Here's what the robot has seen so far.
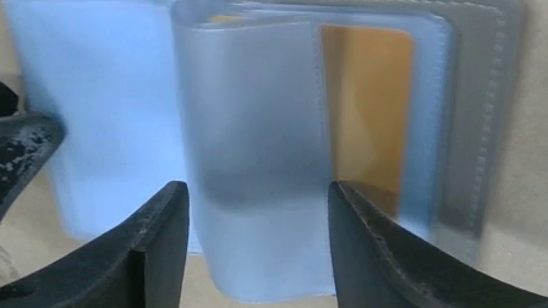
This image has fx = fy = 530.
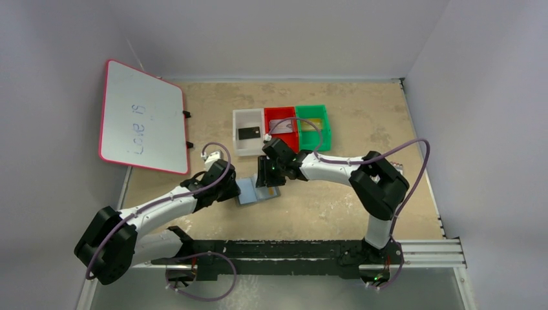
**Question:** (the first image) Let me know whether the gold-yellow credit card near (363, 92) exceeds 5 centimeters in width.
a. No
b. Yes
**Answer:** a

